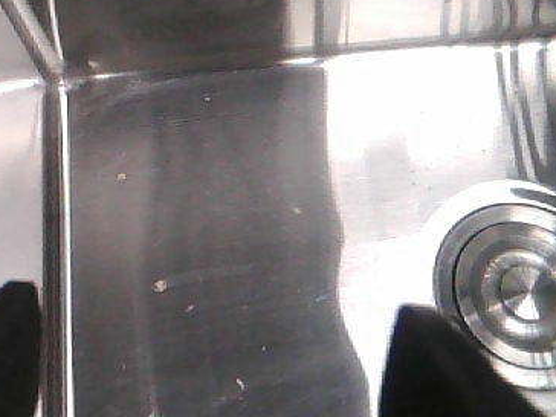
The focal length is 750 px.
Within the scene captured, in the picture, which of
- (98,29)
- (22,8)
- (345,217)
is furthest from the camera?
(345,217)

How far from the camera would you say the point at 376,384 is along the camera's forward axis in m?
0.444

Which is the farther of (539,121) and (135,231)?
(539,121)

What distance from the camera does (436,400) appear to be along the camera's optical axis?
97mm

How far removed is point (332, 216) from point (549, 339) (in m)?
0.138

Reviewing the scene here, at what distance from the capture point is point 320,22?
0.450 metres

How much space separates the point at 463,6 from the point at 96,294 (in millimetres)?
273

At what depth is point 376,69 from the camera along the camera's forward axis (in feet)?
1.614

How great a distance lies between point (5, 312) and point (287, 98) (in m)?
0.392

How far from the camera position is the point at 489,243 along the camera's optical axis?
0.475m

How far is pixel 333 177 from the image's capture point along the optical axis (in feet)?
1.544

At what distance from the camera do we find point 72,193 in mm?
433

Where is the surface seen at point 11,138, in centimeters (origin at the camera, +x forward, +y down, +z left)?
(36.8, -3.5, 13.5)

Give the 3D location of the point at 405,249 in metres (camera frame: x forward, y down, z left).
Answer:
(0.462, 0.023, -0.073)

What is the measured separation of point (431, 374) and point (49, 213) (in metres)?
0.356

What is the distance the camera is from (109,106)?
1.499 feet

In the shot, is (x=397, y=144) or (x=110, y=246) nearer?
(x=110, y=246)
